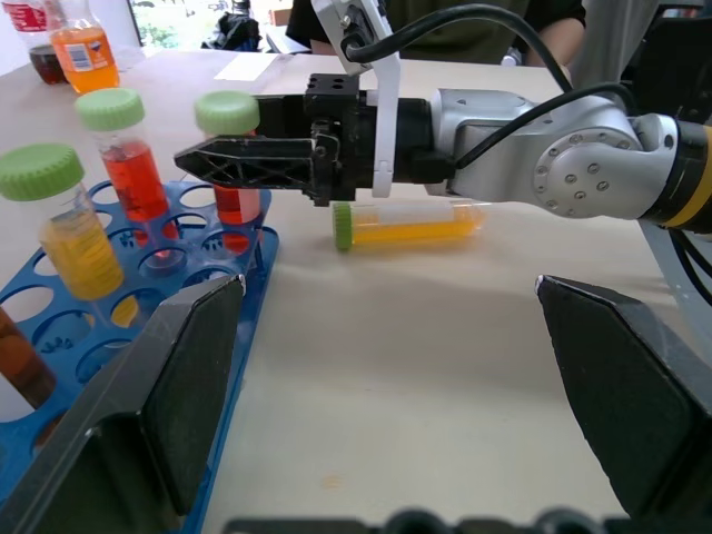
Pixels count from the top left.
farther item, the point at (601, 362) vs the point at (241, 354) = point at (241, 354)
camera depth of the point at (276, 110) (inches) = 10.5
depth of the point at (358, 297) (inches) = 11.7
nearer the camera, the point at (645, 312) or the point at (312, 487) = point at (645, 312)
distance camera to the point at (624, 409) (inches) = 2.8
the point at (645, 312)–the point at (241, 354) distance (inches) = 8.5
